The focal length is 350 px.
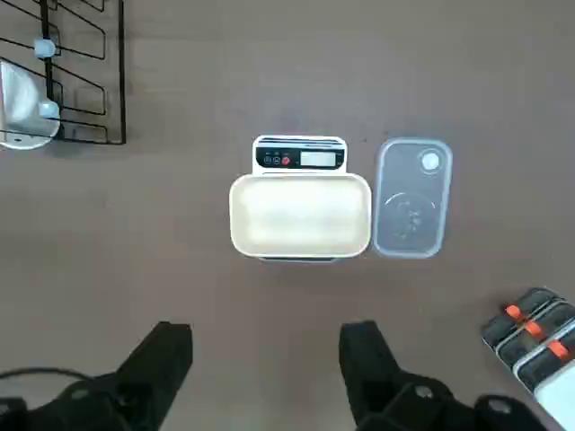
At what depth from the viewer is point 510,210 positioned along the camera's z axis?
552mm

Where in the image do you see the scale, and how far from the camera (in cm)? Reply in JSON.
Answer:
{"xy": [300, 154], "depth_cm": 54.9}

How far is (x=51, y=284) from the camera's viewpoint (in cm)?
64.8

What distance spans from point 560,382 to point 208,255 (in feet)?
1.751

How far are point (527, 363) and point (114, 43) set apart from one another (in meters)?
0.789

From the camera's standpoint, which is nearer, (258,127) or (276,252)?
(276,252)

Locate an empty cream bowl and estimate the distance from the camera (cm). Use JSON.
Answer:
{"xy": [300, 215], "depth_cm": 54.3}

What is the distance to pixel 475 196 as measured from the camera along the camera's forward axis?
553mm

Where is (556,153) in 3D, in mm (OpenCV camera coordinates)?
(410, -101, 530)

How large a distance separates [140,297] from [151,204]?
17.7 centimetres

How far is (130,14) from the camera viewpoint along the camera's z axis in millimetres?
549

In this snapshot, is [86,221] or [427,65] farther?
[86,221]

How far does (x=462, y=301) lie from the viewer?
0.586 metres

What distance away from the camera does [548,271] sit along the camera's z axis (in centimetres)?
56.4

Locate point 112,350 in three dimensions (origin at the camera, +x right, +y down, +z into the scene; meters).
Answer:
(-0.341, 0.253, 0.663)

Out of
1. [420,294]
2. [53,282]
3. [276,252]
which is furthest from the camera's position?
[53,282]

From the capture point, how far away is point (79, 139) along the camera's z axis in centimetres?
59.1

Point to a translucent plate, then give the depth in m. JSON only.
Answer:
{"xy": [413, 197], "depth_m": 0.561}

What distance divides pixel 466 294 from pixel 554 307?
119 millimetres

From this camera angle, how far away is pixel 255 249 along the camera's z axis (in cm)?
51.9
